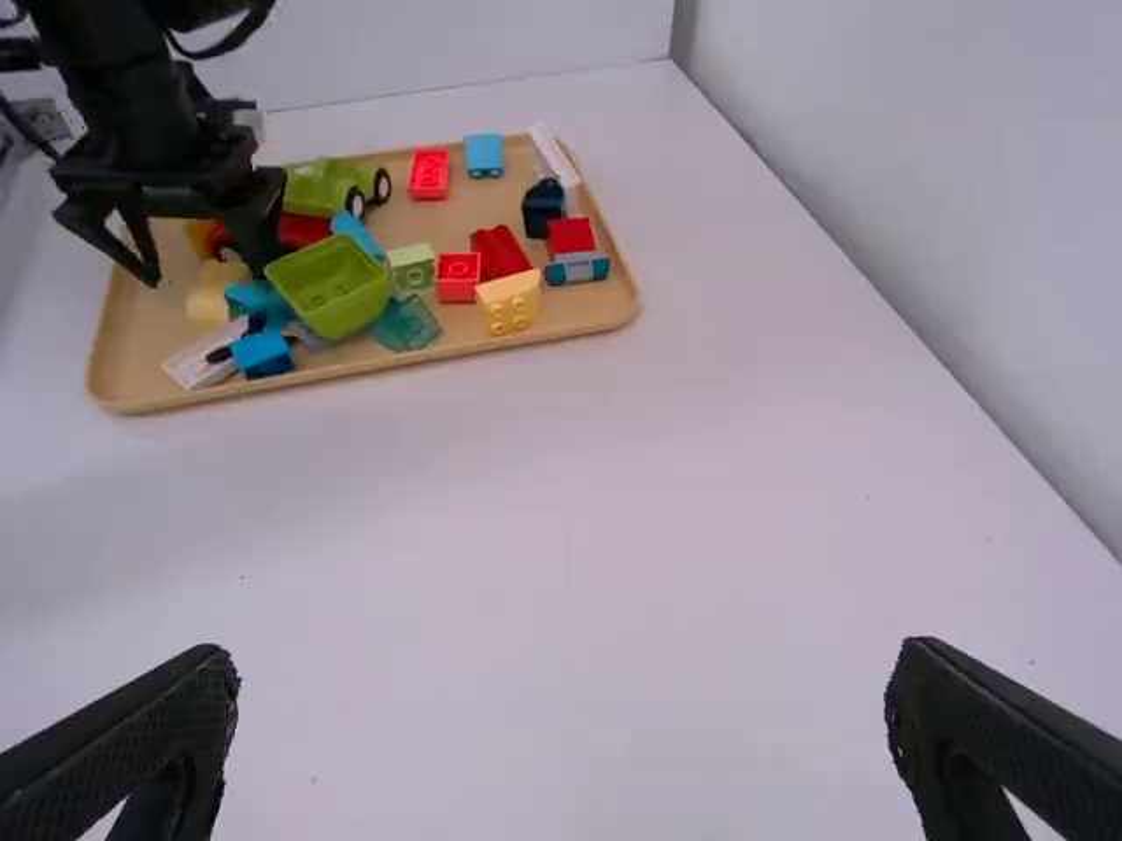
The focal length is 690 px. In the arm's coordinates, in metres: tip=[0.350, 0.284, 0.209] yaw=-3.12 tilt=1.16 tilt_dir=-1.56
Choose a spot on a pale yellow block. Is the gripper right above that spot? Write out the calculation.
Pale yellow block: pixel (509, 298)
Spot straight below the gripper: below the image
Error right in the image ≈ -0.034 m
Error up in the image ≈ 0.337 m
Image right, in the arm's axes = (cos(yaw), sin(yaw)) = (cos(-3.12), sin(-3.12)) = (-1.000, -0.022)
Image up, in the arm's axes = (-sin(yaw), cos(yaw)) = (0.022, -1.000)
Move = error right * image right + error up * image up = -0.034 * (-1.000, -0.022) + 0.337 * (0.022, -1.000) = (0.041, -0.336) m
Target = tip + move = (0.350, 0.284) + (0.041, -0.336) = (0.391, -0.052) m
Distance to move = sqrt(0.041^2 + (-0.336)^2) = 0.338 m
Lined up (within 0.02 m)? 0.338 >= 0.02, so no
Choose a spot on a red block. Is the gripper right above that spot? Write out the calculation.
Red block: pixel (458, 270)
Spot straight below the gripper: below the image
Error right in the image ≈ -0.073 m
Error up in the image ≈ 0.378 m
Image right, in the arm's axes = (cos(yaw), sin(yaw)) = (cos(-3.12), sin(-3.12)) = (-1.000, -0.022)
Image up, in the arm's axes = (-sin(yaw), cos(yaw)) = (0.022, -1.000)
Move = error right * image right + error up * image up = -0.073 * (-1.000, -0.022) + 0.378 * (0.022, -1.000) = (0.081, -0.376) m
Target = tip + move = (0.350, 0.284) + (0.081, -0.376) = (0.431, -0.092) m
Distance to move = sqrt(0.081^2 + (-0.376)^2) = 0.385 m
Lined up (within 0.02 m)? 0.385 >= 0.02, so no
